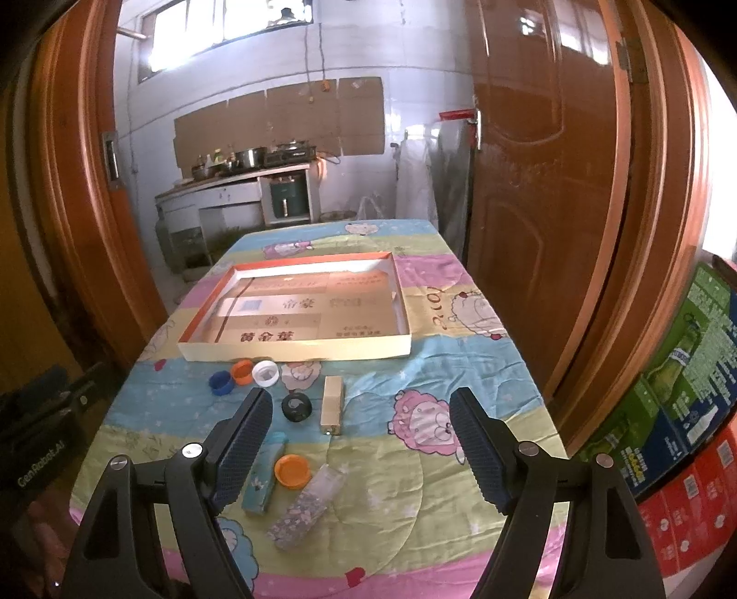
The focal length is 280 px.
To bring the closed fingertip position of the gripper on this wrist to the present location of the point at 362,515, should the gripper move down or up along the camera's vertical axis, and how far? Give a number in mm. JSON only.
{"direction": "down", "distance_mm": 118}

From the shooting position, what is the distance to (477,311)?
0.391 meters

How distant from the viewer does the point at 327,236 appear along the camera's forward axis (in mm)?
672

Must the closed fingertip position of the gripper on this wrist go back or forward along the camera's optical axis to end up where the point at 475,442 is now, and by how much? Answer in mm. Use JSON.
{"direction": "back", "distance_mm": 47}

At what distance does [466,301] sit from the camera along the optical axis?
414mm

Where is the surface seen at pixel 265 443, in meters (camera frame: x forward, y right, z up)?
(0.232, -0.090, -0.118)

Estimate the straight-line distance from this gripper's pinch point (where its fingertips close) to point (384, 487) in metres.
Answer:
0.127

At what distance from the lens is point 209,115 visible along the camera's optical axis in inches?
64.97

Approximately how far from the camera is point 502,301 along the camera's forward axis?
89.3cm

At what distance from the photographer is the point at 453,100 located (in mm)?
1674

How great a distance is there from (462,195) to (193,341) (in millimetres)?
1522

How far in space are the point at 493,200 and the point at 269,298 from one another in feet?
2.842

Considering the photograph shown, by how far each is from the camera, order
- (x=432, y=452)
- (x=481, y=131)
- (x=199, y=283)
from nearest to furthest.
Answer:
(x=432, y=452) < (x=199, y=283) < (x=481, y=131)

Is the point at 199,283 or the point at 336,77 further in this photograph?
the point at 336,77

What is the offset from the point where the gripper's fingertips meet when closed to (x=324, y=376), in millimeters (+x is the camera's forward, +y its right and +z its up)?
(177, -44, -30)

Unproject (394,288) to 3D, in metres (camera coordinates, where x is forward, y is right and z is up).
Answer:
(0.434, 0.047, 0.041)

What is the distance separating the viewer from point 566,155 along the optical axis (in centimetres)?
42.0

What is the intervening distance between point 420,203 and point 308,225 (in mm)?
926

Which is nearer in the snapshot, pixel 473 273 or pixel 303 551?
pixel 303 551

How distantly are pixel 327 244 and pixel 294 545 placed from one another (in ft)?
1.892

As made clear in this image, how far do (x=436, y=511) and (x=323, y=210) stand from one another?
223.1cm

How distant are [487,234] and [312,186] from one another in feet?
4.034

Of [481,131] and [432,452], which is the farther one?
[481,131]

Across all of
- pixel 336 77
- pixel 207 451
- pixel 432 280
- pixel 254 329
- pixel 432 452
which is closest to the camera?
pixel 207 451

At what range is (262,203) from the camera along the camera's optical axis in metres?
1.691

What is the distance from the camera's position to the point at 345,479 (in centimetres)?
20.5

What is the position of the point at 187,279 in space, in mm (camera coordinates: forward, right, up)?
(2005, -1447, 296)
